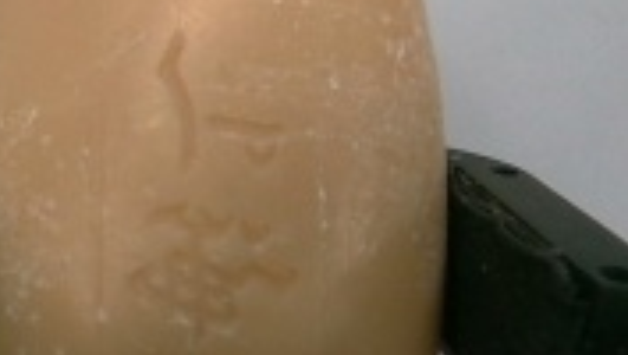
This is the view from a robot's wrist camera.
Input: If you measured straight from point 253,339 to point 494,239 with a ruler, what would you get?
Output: 0.030 m
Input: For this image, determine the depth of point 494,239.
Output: 0.091 m
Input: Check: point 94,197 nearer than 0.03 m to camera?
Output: no
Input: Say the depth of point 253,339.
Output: 0.078 m
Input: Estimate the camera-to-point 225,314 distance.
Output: 0.077 m
